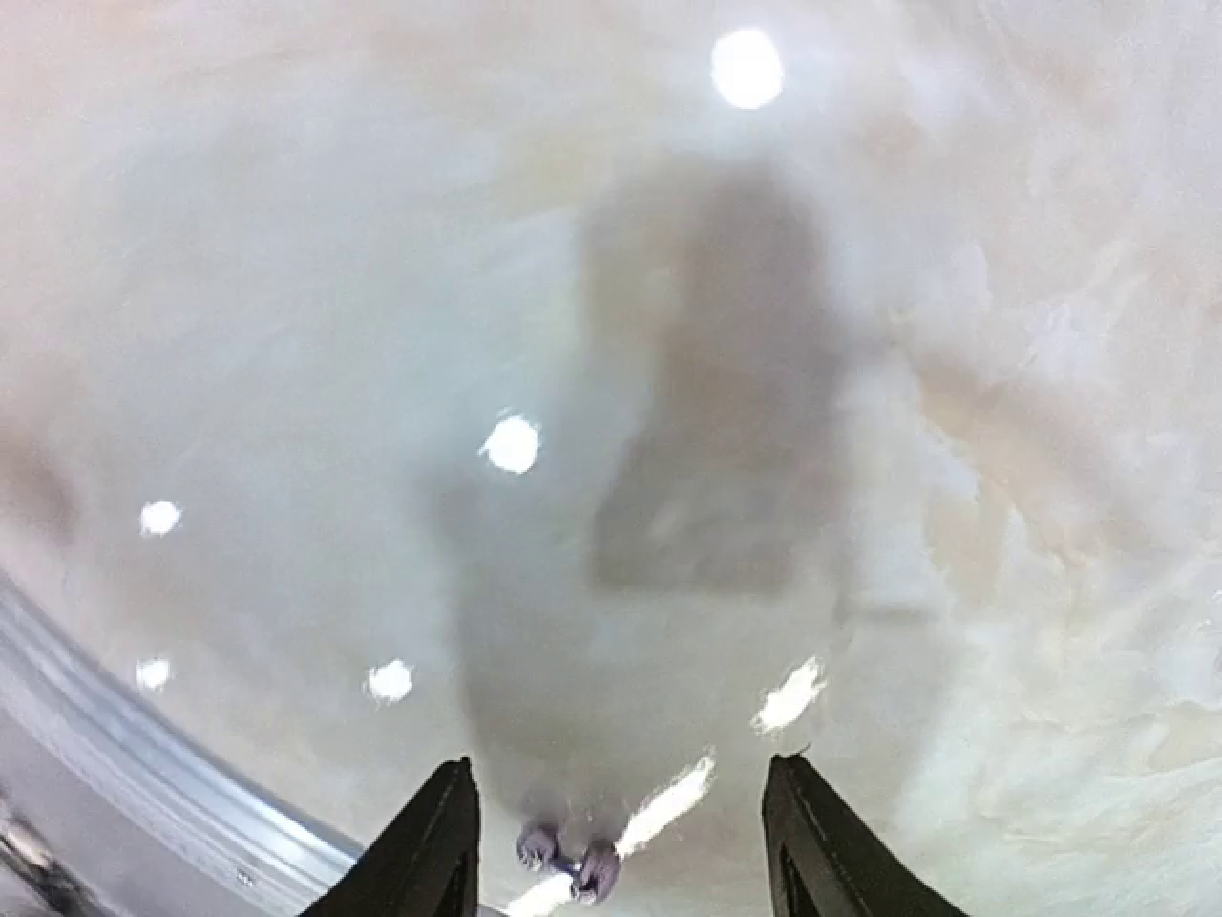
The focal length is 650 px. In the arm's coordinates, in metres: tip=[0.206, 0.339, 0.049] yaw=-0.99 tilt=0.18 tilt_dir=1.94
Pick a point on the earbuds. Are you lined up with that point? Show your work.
Earbuds: pixel (569, 866)
Going straight down, the gripper lands at: (655, 634)
Error right in the picture ≈ -0.025 m
Error up in the picture ≈ -0.096 m
Picture right, in the arm's axes = (cos(yaw), sin(yaw)) = (cos(-0.99), sin(-0.99)) = (0.549, -0.836)
Picture up, in the arm's axes = (-sin(yaw), cos(yaw)) = (0.836, 0.549)
Move = error right × picture right + error up × picture up = -0.025 × (0.549, -0.836) + (-0.096) × (0.836, 0.549) = (-0.094, -0.032) m
Target = tip + move = (0.206, 0.339) + (-0.094, -0.032) = (0.112, 0.307) m
Distance to move = √((-0.094)² + (-0.032)²) = 0.099 m
Lined up (within 0.02 m)? 0.099 ≥ 0.02, so no
